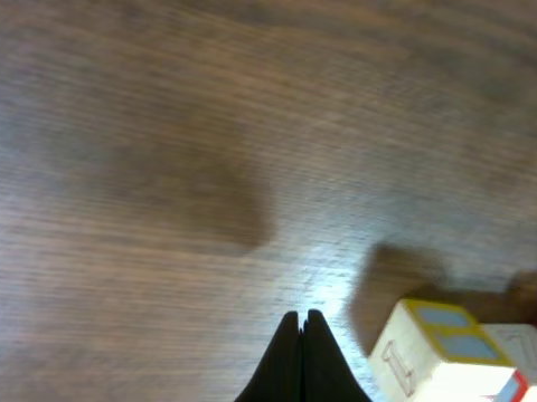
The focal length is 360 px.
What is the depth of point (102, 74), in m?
0.080
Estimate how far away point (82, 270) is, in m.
0.097
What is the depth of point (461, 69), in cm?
10.0
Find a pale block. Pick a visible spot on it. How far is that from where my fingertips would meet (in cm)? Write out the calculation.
Where the fingertips would meet: at (303, 330), depth: about 9.5 cm
Pale block: at (435, 359), depth: about 10.9 cm
Forward = object depth - fingertip depth = 10.9 - 9.5 = 1.4 cm
Right of the fingertips: about 4.0 cm
Down from the fingertips: about 1.4 cm
Total distance = sqrt(forward^2 + right^2 + down^2) = sqrt(1.4^2 + 4.0^2 + 1.4^2) = 4.5 cm
